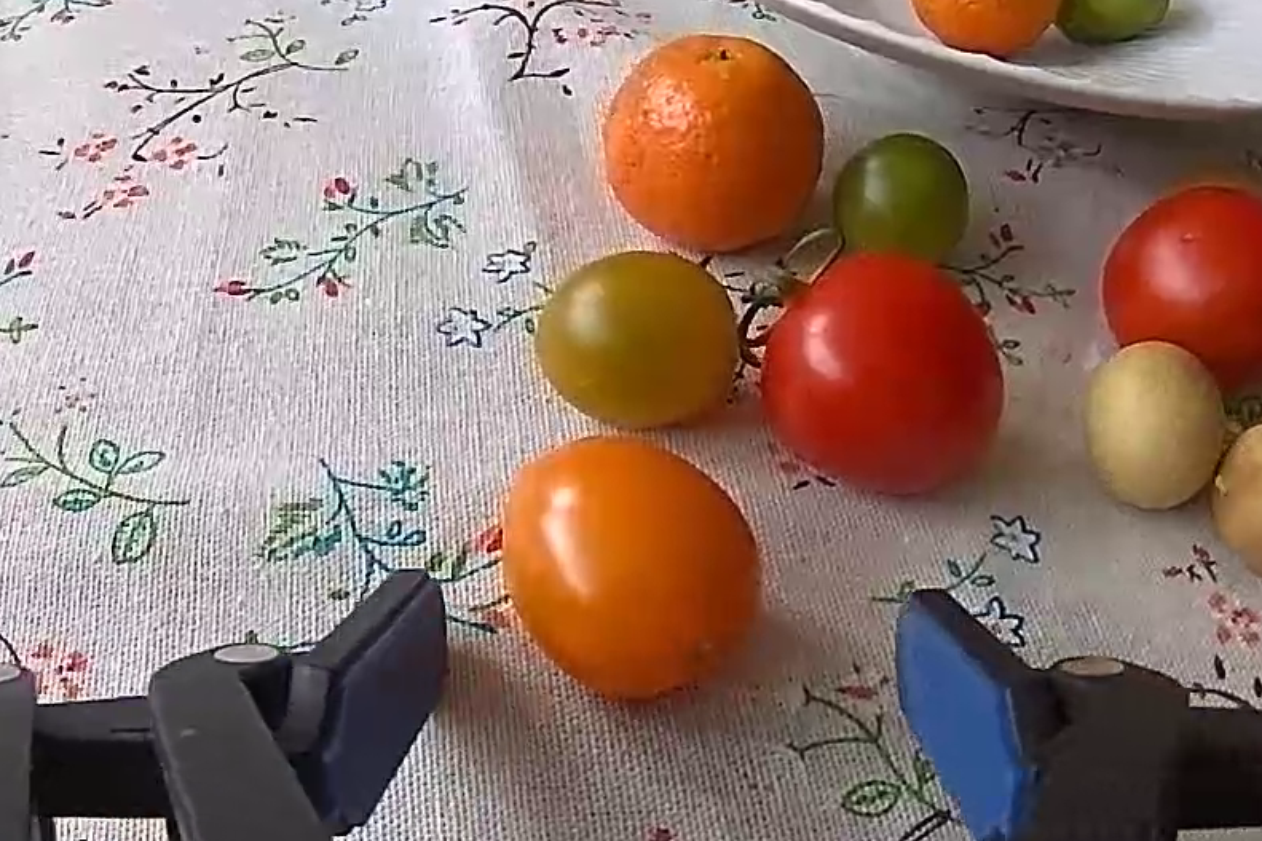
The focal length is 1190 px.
Question: Can you tell me whether the table near (99, 227) or the orange tomato near (627, 568) is closer to the camera?
Answer: The orange tomato.

Question: How wide is the orange tomato near (627, 568) from the gripper's point of view, in cm?
Answer: About 3.3 centimetres.

Question: Give an estimate of the distance between the orange tomato near (627, 568) and the table near (99, 227). [cm]
Answer: About 13.8 centimetres.

